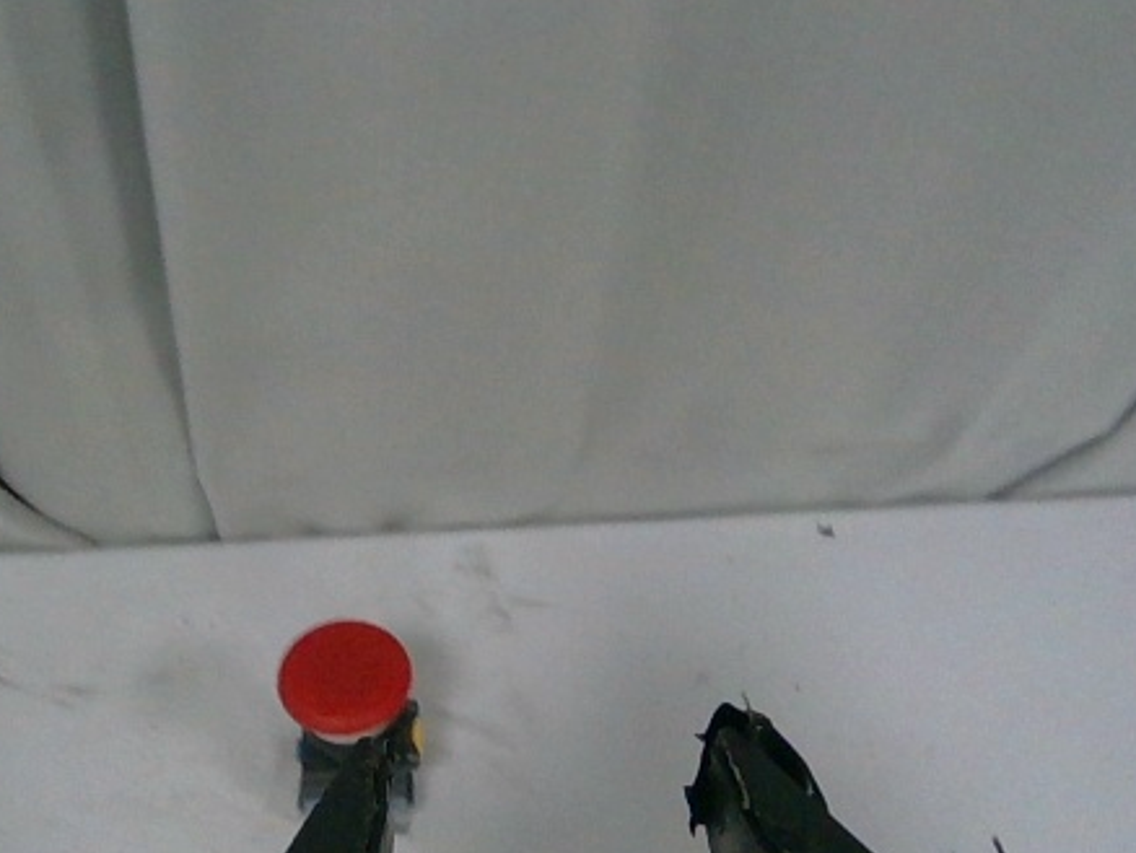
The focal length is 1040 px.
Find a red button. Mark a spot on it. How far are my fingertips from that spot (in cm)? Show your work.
Where the fingertips would meet: pixel (500, 755), depth ≈ 10.0 cm
Red button: pixel (346, 677), depth ≈ 30.0 cm
Forward = object depth - fingertip depth = 30.0 - 10.0 = 20.0 cm
Right of the fingertips ≈ -2.9 cm
Down from the fingertips ≈ 2.2 cm
Straight-line distance = √(forward² + right² + down²) = √(20.0² + (-2.9)² + 2.2²) = 20.3 cm
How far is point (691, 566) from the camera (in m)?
0.423
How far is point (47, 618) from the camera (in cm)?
41.0
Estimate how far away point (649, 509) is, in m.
0.426
